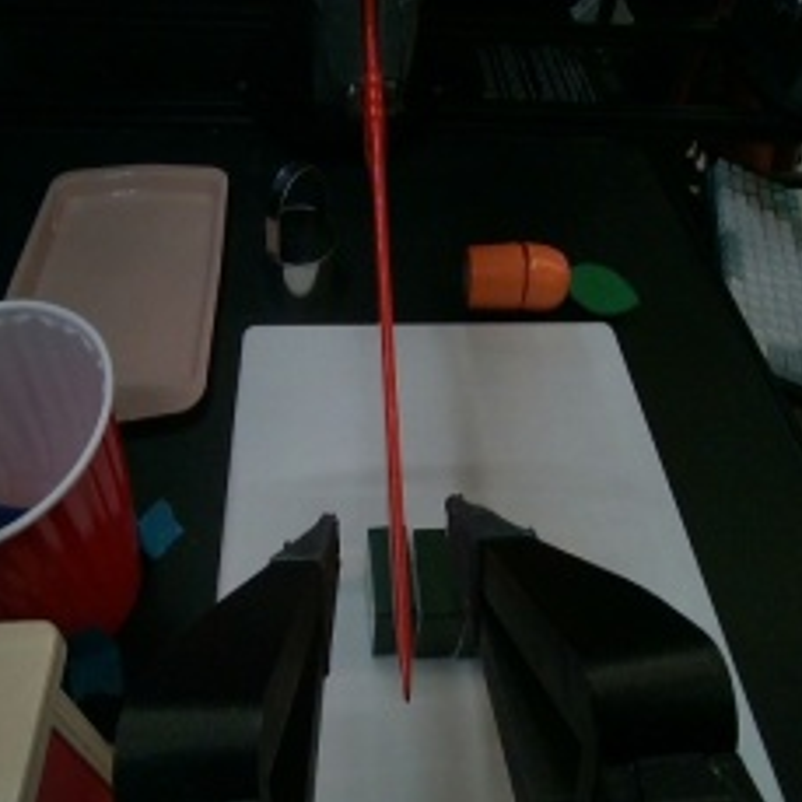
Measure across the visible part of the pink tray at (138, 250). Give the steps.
True size: about 15.4 cm
Edge pixels: (14, 274), (216, 299)
Apparent size = sqrt((216 - 14)^2 + (299 - 274)^2) = 204 px
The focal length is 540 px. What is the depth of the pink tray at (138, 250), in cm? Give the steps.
Depth = focal length * true size / apparent size = 540 * 15.4 / 204 = 40.8 cm
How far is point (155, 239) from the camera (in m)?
0.45
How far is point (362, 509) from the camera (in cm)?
33.5
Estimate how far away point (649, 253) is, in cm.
47.9
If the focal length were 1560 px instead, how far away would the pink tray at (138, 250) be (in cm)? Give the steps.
Depth = focal length * true size / apparent size = 1560 * 15.4 / 204 = 117.8 cm
